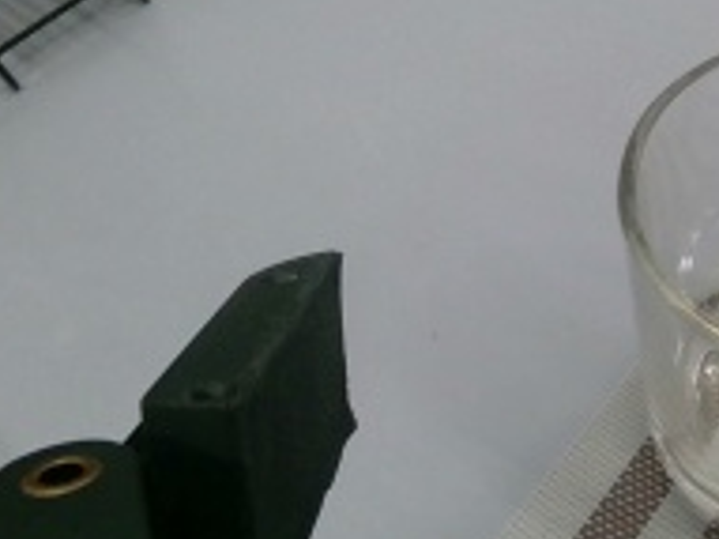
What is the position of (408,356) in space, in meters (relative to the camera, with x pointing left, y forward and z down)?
(-0.014, 0.222, 0.023)

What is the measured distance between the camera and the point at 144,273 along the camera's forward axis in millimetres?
269

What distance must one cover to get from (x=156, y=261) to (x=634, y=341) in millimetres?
150

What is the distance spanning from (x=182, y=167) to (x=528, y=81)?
12.1cm

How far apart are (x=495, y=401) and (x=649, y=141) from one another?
9.2 centimetres

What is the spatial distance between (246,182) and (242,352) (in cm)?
20.5

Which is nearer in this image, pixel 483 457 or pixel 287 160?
pixel 483 457

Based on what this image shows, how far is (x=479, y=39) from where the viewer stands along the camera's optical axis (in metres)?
0.29

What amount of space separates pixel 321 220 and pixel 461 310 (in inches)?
2.30

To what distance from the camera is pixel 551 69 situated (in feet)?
0.89

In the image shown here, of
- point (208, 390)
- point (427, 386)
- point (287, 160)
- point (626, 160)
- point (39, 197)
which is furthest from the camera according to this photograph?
point (39, 197)

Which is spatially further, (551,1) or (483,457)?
(551,1)

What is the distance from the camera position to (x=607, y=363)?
20.2 cm

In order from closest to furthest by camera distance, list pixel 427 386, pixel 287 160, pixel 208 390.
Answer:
pixel 208 390, pixel 427 386, pixel 287 160

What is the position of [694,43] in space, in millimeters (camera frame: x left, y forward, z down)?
(-112, 259, -76)

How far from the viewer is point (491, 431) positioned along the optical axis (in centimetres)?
20.2

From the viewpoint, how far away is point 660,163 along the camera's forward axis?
0.14 m

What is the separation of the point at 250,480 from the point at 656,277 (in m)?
0.07

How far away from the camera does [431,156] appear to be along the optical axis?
10.33 inches

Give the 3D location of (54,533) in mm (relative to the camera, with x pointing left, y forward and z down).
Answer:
(22, 66, 19)

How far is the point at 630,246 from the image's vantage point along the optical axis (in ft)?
0.40

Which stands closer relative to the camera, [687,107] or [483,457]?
[687,107]

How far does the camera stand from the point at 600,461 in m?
0.19
